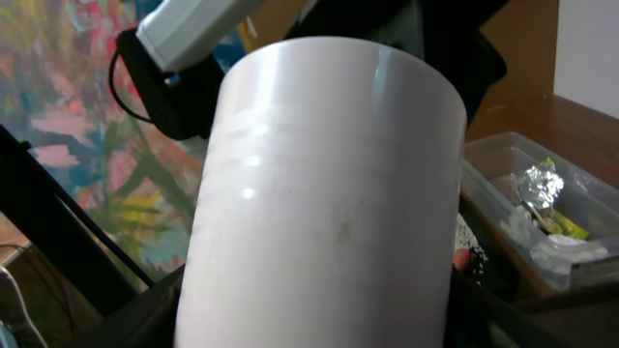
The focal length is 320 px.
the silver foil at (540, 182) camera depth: 53.6 cm.
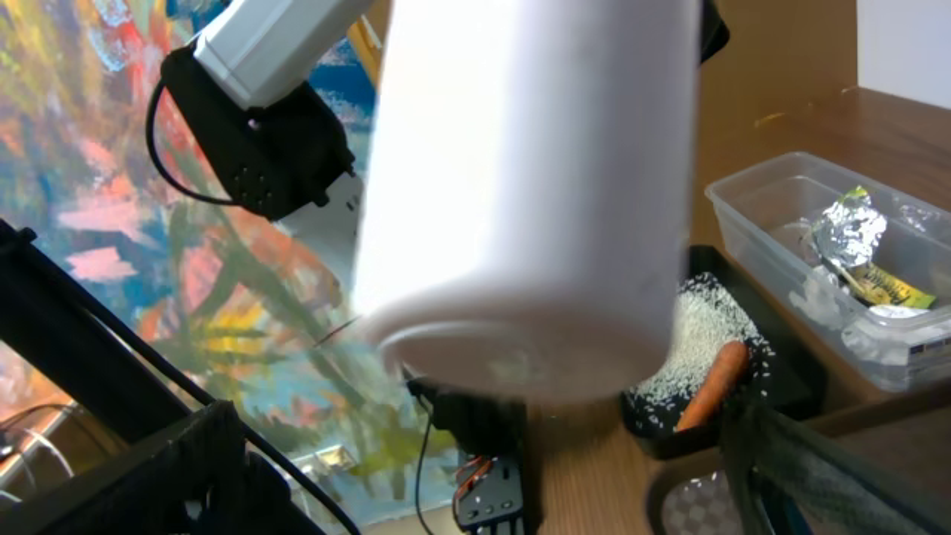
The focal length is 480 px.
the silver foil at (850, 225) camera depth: 52.0 cm.
